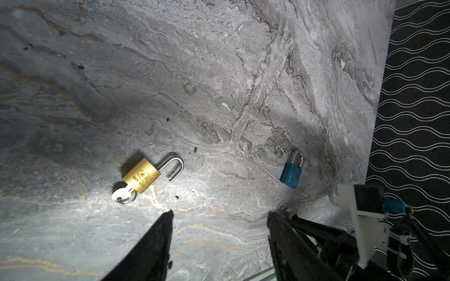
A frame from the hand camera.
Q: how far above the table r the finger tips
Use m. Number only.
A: 0.092
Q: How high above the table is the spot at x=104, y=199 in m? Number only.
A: 0.000
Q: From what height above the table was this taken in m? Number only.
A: 0.166
